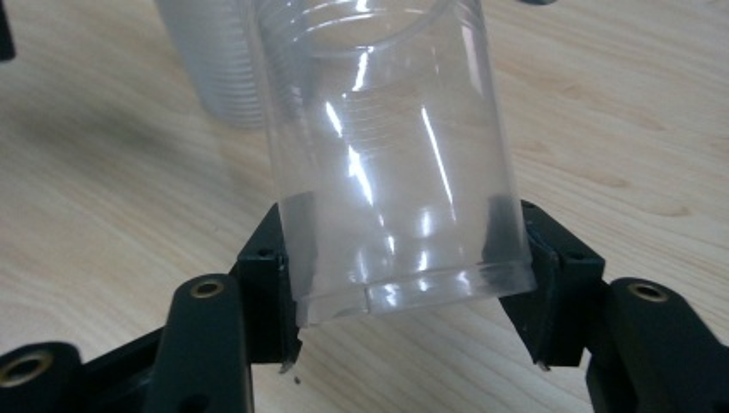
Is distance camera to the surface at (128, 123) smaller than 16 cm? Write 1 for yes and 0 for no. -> 0
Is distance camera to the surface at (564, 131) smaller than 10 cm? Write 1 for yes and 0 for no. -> 0
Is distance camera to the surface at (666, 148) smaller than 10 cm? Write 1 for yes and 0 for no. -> 0
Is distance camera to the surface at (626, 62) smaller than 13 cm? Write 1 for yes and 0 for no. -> 0
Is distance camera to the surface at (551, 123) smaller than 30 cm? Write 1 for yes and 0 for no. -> 1
